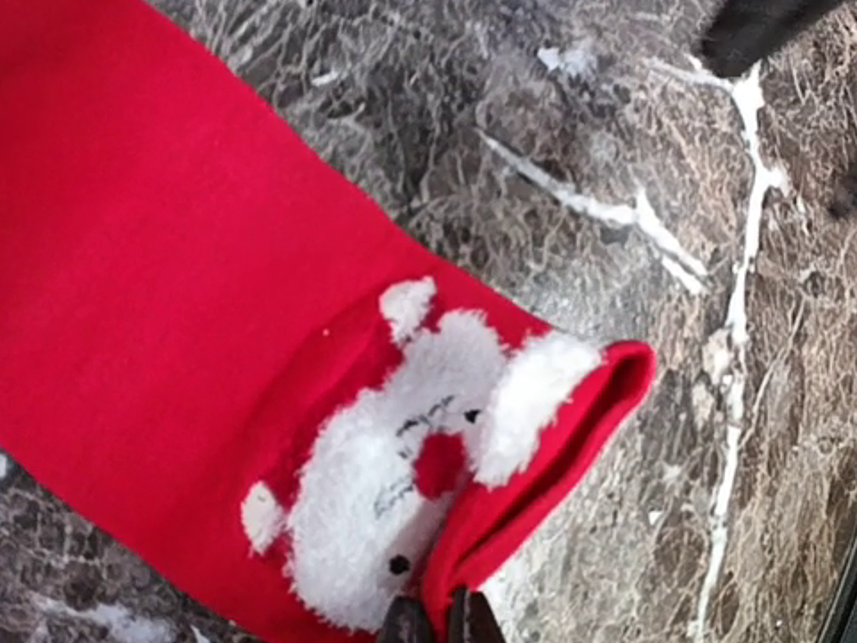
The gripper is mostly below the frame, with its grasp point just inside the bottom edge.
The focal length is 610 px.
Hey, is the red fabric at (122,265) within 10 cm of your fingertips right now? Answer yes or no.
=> Yes
